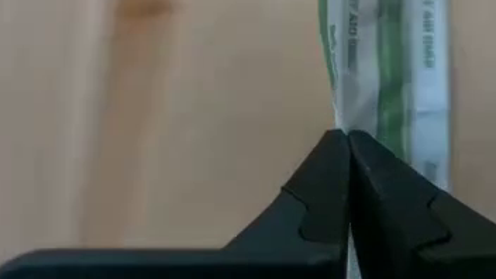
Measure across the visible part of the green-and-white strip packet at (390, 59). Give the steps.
True span ~ 3.0 cm
Opposite edges: (326, 60), (449, 59)
Apparent span = sqrt((449 - 326)**2 + (60 - 59)**2) = 123 px
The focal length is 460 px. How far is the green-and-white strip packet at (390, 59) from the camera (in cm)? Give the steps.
Distance = focal length * true span / apparent span = 460 * 3.0 / 123 = 11.2 cm
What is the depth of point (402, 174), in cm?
8.0
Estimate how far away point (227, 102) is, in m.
0.110
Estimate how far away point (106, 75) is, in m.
0.109
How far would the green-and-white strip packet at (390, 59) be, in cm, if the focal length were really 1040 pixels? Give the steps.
Distance = focal length * true span / apparent span = 1040 * 3.0 / 123 = 25.4 cm
